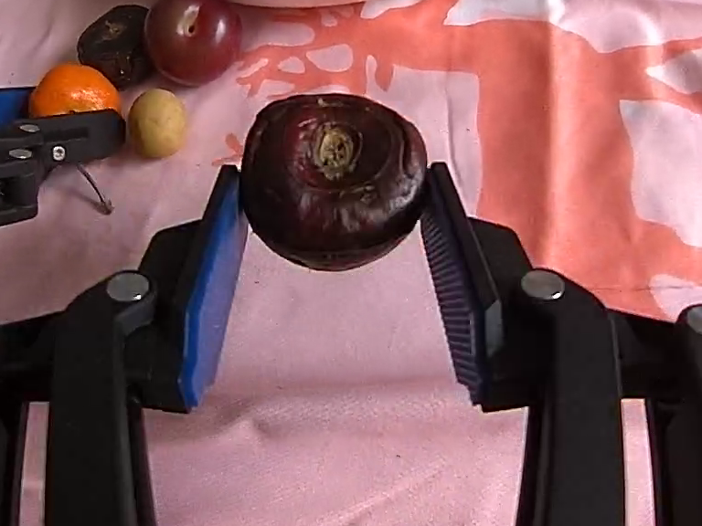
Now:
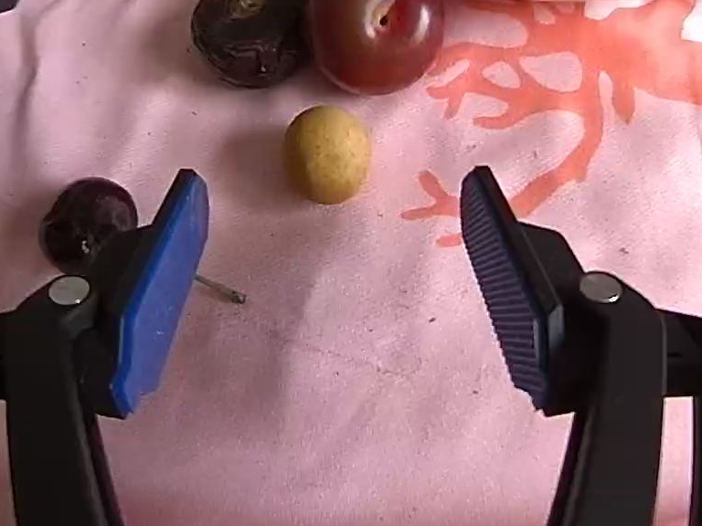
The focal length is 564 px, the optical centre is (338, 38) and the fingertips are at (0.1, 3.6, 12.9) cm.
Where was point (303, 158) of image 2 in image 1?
[136, 126]
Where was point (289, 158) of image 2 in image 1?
[130, 129]
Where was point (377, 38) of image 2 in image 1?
[185, 42]
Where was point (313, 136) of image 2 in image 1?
[143, 109]
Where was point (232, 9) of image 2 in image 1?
[103, 34]
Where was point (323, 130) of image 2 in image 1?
[148, 104]
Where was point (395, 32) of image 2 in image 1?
[198, 37]
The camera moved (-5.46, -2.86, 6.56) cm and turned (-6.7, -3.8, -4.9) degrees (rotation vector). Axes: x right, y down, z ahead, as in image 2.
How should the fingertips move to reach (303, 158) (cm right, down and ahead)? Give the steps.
Match in image 1: (136, 126)
Lens distortion: too large to triangulate
Depth ≈ 14.1 cm
Right of the camera = (x - centre x) × depth / focal length = (303 - 338) × 14.1 / 564 = -0.9 cm
Down from the camera = (y - centre y) × depth / focal length = (158 - 38) × 14.1 / 564 = 3.0 cm
Offset = (right, down, depth) - fingertips = (-0.9, 3.0, 14.1) - (0.1, 3.6, 12.9) = (-1.0, -0.6, 1.2) cm
Between the fingers? maybe
